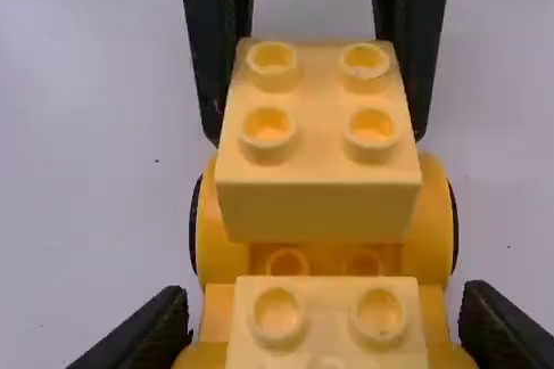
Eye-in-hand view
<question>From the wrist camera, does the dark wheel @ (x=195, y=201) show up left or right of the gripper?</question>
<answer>left</answer>
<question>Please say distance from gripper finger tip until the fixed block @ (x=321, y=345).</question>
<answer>about 2.7 cm</answer>
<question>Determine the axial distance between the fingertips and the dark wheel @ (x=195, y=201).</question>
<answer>about 1.3 cm</answer>
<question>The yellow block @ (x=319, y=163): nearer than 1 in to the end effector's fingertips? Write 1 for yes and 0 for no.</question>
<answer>0</answer>
